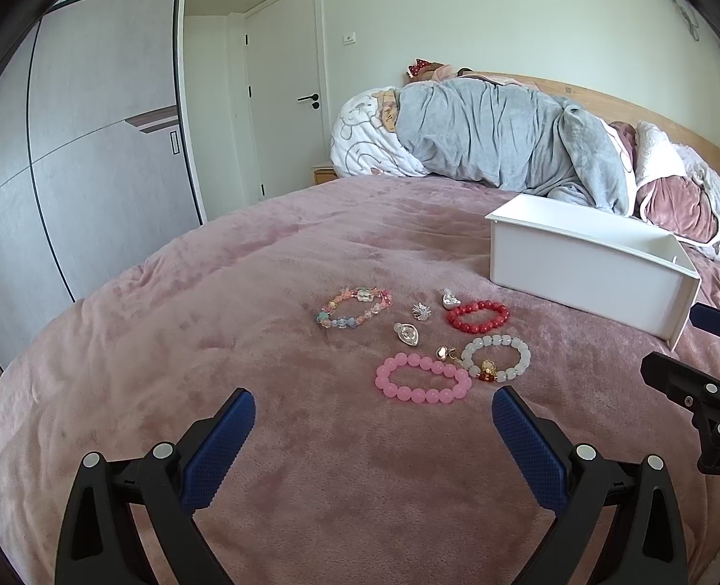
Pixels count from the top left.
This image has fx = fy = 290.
Q: Depth reading at point column 556, row 390 (cm)? Use a full sentence.
A: Looking through the camera, point column 556, row 390 is about 20.4cm away.
Q: Depth reading at the pink bed cover at column 224, row 289 (cm)? Use a full sentence.
A: Looking through the camera, the pink bed cover at column 224, row 289 is about 37.3cm away.
Q: Depth reading at point column 272, row 326 (cm)? Use a full sentence.
A: Looking through the camera, point column 272, row 326 is about 31.2cm away.
Q: Depth reading at point column 317, row 159 (cm)? Use a full sentence.
A: Looking through the camera, point column 317, row 159 is about 200.0cm away.
Q: Depth reading at point column 398, row 67 (cm)? Use a full sentence.
A: Looking through the camera, point column 398, row 67 is about 133.4cm away.
Q: Depth reading at point column 277, row 293 (cm)? Use a full sentence.
A: Looking through the camera, point column 277, row 293 is about 36.4cm away.
